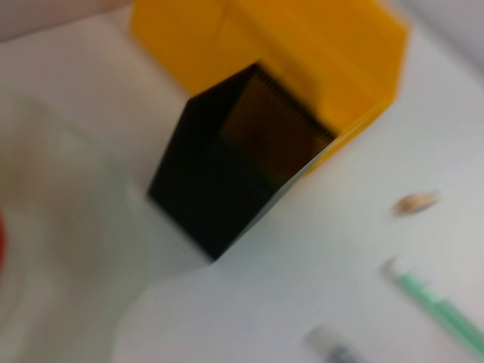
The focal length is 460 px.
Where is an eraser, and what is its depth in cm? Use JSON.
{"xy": [415, 203], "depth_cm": 41.7}
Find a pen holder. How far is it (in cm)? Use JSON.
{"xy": [228, 190], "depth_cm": 28.1}
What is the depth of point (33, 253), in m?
0.286
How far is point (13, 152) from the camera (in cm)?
29.6
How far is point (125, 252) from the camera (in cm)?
30.7
